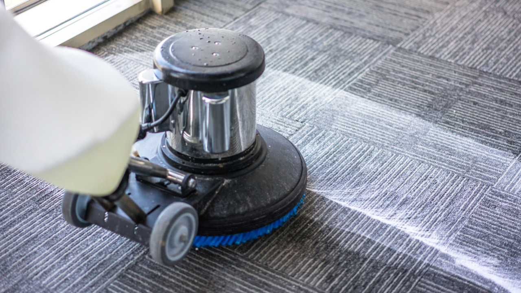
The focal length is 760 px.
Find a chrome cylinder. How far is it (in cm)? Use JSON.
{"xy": [202, 119], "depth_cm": 164.7}
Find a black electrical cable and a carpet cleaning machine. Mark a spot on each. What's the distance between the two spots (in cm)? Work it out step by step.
Black electrical cable: at (163, 118), depth ≈ 164.3 cm
Carpet cleaning machine: at (199, 154), depth ≈ 171.3 cm
Gap across the image ≈ 10.8 cm
Depth gap = 171.3 - 164.3 = 7.0 cm
Total distance = √(gap across the image² + depth gap²) = √(10.8² + 7.0²) = 12.9 cm
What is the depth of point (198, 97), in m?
1.62
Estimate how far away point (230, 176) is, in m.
1.72
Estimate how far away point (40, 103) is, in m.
1.29
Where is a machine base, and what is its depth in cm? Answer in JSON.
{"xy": [215, 192], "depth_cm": 169.0}
